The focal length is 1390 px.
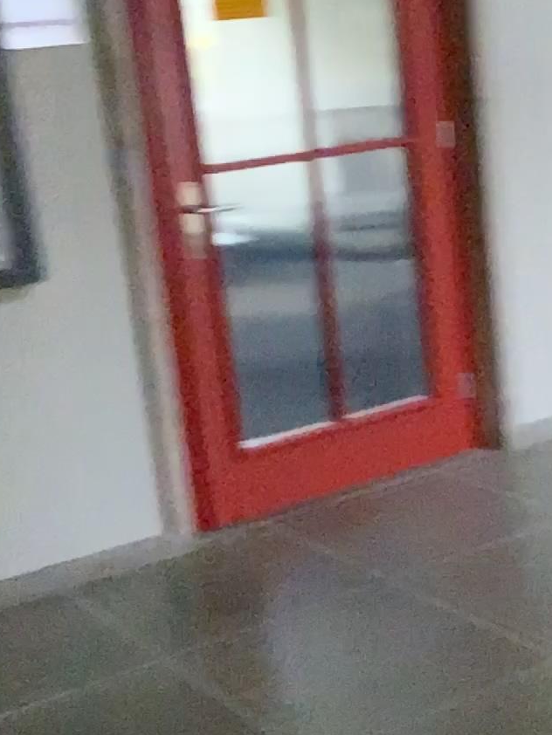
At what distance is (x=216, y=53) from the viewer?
4.25m

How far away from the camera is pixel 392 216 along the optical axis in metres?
4.77

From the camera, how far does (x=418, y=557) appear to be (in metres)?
3.91

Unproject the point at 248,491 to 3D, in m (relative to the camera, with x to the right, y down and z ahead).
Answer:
(-0.09, 0.40, 4.46)

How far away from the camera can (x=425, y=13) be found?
4.51m

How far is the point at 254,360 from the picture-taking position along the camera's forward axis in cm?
457

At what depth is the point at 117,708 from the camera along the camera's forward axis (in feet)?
10.5

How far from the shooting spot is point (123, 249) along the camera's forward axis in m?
4.11

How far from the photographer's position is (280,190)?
14.8ft

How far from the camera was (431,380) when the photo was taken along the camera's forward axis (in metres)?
4.78
